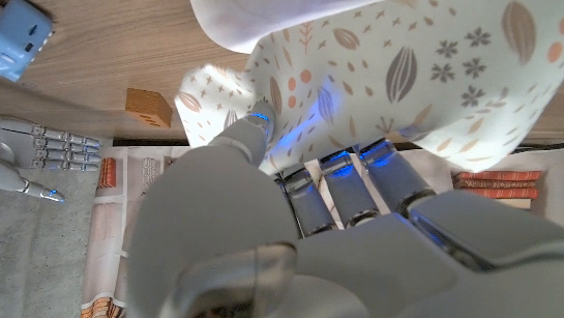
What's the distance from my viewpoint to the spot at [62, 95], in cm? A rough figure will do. About 46 cm.
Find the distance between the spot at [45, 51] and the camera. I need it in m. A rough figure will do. About 0.29 m.
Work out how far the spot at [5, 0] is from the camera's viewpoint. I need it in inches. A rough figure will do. About 8 in.
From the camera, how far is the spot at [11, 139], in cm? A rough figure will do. About 40 cm.
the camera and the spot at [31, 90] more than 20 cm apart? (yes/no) Yes.
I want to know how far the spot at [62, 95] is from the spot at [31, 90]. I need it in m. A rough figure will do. About 0.05 m.
